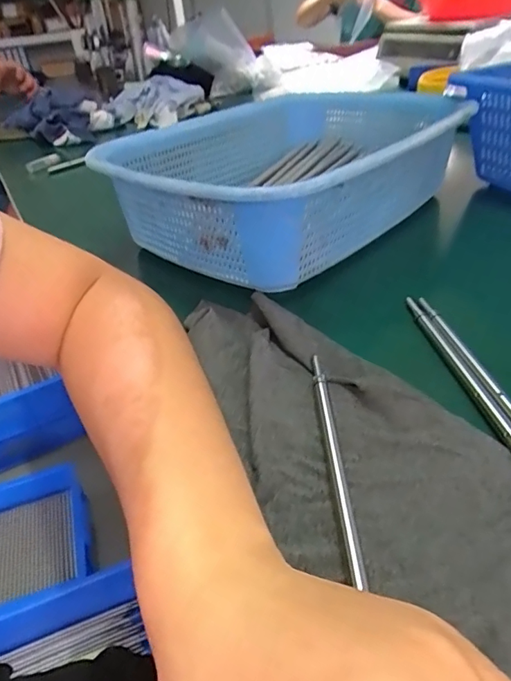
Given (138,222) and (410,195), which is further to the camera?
(410,195)

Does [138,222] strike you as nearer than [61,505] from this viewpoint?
Yes

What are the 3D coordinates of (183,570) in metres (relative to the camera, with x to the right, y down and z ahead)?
(-0.023, 0.072, 0.156)

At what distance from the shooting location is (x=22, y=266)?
0.241 m

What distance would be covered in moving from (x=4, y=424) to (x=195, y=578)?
1.144 metres

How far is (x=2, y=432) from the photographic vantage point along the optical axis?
3.754 feet

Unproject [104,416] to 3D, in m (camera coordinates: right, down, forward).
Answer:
(-0.065, 0.033, 0.215)

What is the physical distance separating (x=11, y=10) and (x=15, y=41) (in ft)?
0.387

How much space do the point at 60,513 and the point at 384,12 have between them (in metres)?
1.151

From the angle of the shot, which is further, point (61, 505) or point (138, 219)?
point (61, 505)

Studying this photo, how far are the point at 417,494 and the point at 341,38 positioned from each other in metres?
1.175

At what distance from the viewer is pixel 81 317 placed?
24.5cm

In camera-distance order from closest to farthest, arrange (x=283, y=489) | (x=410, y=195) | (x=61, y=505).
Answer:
(x=283, y=489), (x=410, y=195), (x=61, y=505)

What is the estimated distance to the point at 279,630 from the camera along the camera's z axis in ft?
0.429

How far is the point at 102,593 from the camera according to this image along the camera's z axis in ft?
2.822

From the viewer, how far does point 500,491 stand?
0.705ft

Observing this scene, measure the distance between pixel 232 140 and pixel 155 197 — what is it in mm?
176

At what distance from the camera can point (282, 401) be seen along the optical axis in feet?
0.893

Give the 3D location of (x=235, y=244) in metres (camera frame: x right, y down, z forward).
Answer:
(-0.014, -0.069, 0.355)

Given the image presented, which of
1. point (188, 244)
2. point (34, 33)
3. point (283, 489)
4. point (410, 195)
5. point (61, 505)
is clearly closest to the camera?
point (283, 489)

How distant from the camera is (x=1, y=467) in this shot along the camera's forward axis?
3.787ft

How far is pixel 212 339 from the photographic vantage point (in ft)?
1.074

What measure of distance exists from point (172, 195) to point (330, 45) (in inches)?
40.49
